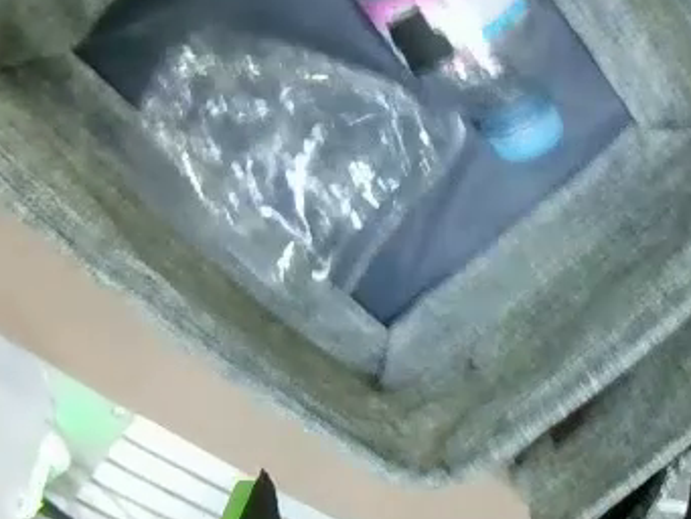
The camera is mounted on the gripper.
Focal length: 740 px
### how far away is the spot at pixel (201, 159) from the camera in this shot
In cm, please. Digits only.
31.8

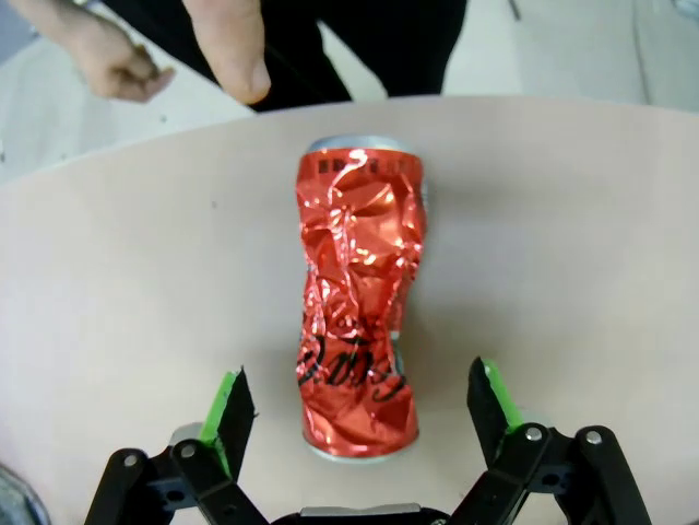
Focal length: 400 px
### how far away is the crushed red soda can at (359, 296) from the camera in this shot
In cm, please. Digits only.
15.1

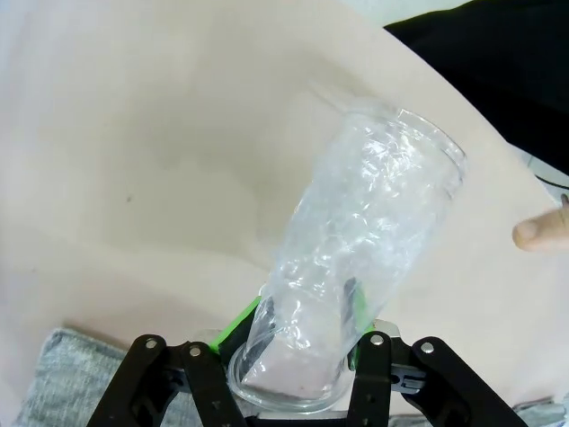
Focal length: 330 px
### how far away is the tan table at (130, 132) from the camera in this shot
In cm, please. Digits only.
15.0

